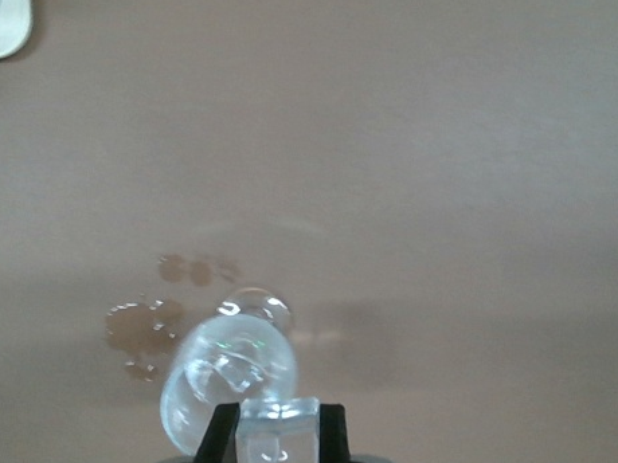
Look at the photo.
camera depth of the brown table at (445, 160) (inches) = 18.0
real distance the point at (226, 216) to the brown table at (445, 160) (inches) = 7.8
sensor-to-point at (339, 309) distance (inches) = 18.3
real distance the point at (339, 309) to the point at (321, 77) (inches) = 8.1
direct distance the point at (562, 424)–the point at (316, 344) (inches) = 9.5
